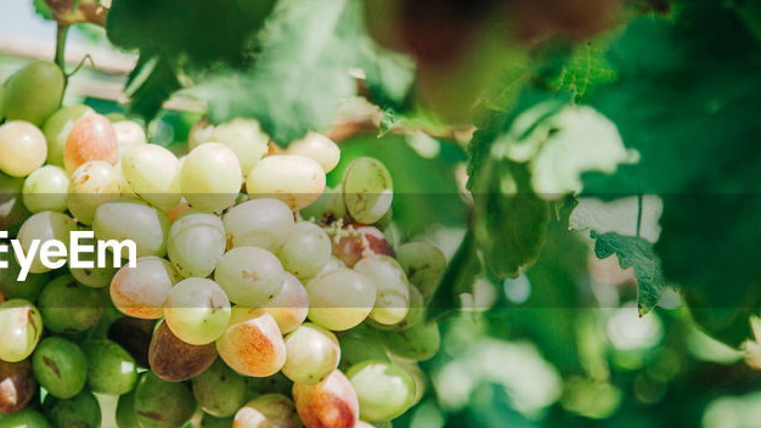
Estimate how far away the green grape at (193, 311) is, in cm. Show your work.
Edges: (197, 277), (197, 345)
Actual size: about 2.1 cm
Size in pixels = 345 - 277 = 68 px
Focal length: about 2220 px
Distance from the camera = focal length * actual size / size in pixels = 2220 * 2.1 / 68 = 68.6 cm
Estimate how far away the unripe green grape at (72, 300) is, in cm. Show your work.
Edges: (38, 304), (105, 304)
Actual size: about 2.2 cm
Size in pixels = 105 - 38 = 67 px
Distance from the camera = focal length * actual size / size in pixels = 2220 * 2.2 / 67 = 72.9 cm
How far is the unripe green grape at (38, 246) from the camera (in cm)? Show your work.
Edges: (42, 211), (42, 271)
Actual size: about 2.0 cm
Size in pixels = 271 - 211 = 60 px
Distance from the camera = focal length * actual size / size in pixels = 2220 * 2.0 / 60 = 74.0 cm
